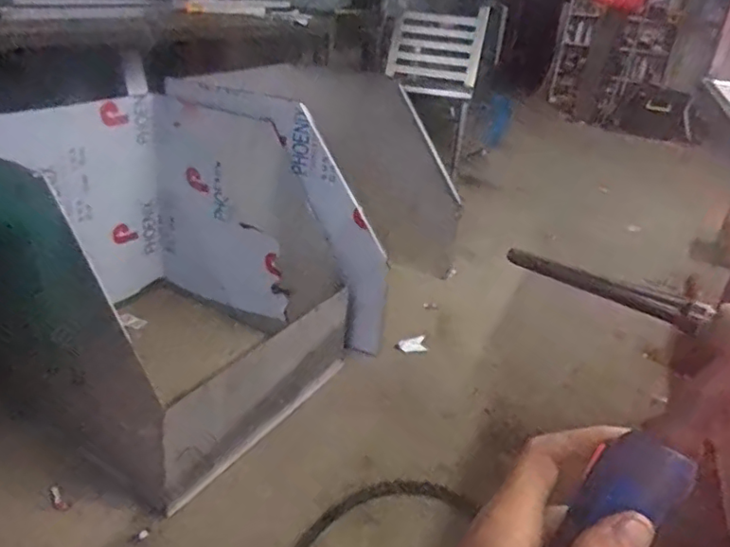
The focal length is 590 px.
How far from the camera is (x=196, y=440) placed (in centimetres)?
117.3

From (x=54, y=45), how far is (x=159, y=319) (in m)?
0.98

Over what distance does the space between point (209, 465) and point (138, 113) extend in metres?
1.04

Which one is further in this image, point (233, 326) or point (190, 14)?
point (190, 14)

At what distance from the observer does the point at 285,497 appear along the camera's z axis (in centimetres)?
121.1

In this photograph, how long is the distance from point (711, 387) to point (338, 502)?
1023 mm

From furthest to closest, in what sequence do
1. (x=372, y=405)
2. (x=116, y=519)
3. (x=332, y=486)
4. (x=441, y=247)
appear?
(x=441, y=247)
(x=372, y=405)
(x=332, y=486)
(x=116, y=519)

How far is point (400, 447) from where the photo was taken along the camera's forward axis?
1604 mm

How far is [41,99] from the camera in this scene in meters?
2.21

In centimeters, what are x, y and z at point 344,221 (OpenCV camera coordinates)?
(-5.6, -13.8, 157.1)

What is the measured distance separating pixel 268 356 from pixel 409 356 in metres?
0.54

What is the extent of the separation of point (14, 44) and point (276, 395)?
4.384ft

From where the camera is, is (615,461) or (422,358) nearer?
(615,461)

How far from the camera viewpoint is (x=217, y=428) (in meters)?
1.23

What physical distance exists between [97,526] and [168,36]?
5.983 ft

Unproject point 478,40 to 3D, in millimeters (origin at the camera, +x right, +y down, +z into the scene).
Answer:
(497, -1026, 2622)

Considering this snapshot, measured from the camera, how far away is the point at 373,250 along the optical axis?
158.9cm

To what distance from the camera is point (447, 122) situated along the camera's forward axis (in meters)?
2.55

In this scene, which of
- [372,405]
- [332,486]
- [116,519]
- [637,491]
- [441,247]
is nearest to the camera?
[637,491]

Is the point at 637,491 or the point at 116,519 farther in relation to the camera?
the point at 116,519

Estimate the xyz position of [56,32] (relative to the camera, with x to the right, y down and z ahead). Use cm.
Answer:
(-96.8, -75.6, 179.7)

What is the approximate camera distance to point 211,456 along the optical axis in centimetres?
121.7

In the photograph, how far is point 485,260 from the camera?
87.92 inches
